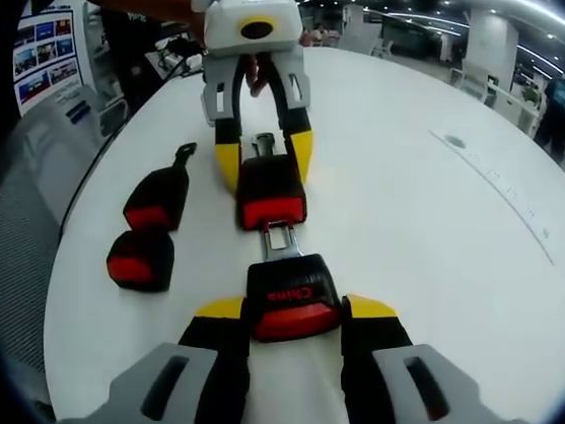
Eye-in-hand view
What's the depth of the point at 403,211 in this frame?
around 6.7 inches

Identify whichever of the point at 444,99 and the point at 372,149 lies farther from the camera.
the point at 444,99

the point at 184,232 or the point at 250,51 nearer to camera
the point at 250,51

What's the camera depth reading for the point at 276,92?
around 6.9 inches

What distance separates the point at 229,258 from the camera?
around 6.1 inches

